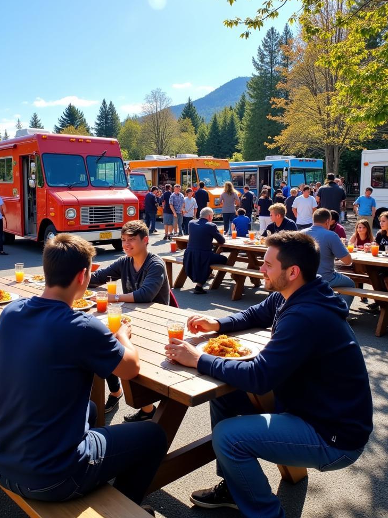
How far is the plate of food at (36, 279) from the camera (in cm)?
496.1
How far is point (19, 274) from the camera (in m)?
4.867
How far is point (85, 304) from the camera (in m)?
3.664
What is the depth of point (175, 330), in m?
2.838
